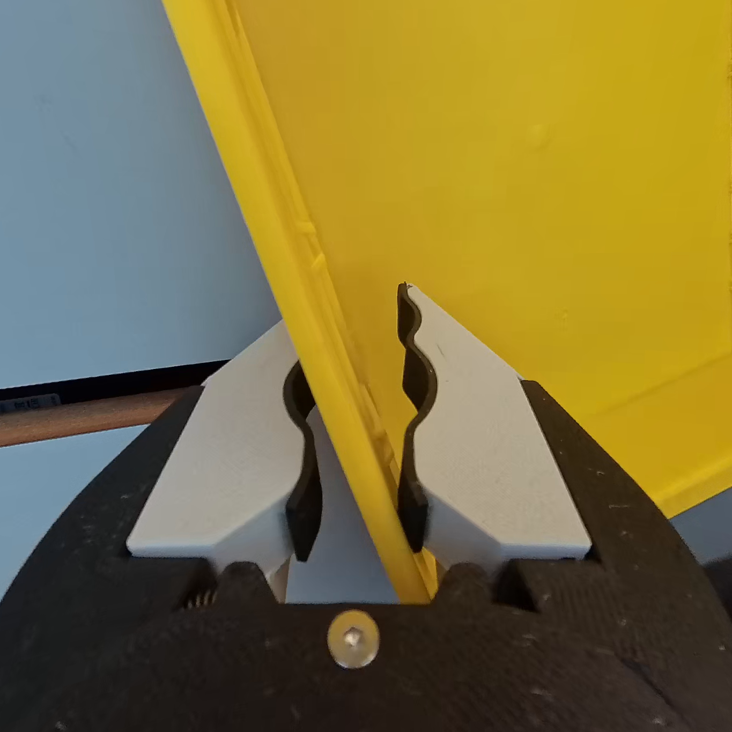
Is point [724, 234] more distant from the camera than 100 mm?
Yep
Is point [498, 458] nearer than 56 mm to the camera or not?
Nope
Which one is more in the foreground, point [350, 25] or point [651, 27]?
point [350, 25]
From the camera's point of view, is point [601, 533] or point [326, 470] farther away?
point [326, 470]
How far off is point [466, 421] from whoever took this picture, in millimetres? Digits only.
87
